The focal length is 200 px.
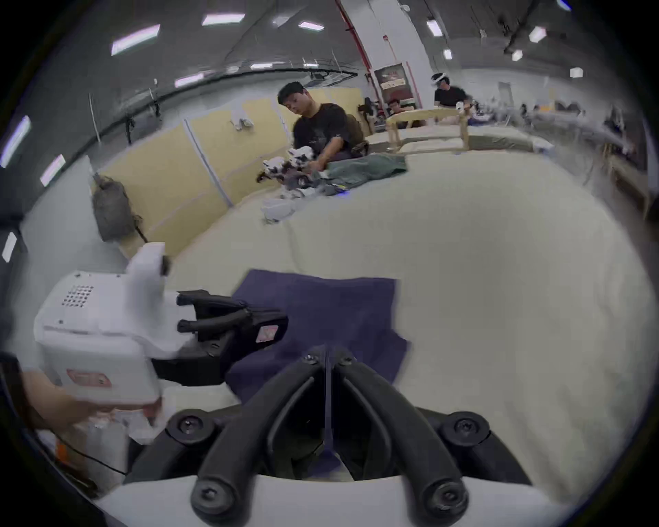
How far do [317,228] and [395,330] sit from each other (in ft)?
1.229

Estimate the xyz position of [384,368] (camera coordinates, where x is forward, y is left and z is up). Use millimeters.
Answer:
(184, -58, -111)

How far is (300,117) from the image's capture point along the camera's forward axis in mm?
1221

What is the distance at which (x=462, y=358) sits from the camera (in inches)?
6.04

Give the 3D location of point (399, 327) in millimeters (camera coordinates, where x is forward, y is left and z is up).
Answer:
(216, -84, -76)

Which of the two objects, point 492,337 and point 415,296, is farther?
point 415,296

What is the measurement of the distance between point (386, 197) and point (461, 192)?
20.8 centimetres

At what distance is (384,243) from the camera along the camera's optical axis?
360 millimetres

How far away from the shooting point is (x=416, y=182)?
531 mm

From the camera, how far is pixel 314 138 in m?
1.220

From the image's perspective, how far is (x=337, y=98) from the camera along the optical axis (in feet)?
7.239

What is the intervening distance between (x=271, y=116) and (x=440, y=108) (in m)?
1.642

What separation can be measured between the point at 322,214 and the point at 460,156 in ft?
2.062

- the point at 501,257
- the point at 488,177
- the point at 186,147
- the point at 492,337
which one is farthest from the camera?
the point at 186,147

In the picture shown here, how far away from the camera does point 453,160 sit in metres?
0.582

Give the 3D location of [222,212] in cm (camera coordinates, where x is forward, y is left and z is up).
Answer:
(150.2, 93.0, 45.2)

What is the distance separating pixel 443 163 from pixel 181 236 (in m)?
1.749

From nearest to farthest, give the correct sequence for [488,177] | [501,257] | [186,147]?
[501,257] → [488,177] → [186,147]

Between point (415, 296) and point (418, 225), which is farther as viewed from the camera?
point (418, 225)

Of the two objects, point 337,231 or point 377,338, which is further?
point 337,231

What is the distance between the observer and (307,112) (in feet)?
3.555

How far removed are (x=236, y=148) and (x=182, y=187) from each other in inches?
24.69

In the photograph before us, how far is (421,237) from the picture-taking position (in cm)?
32.7
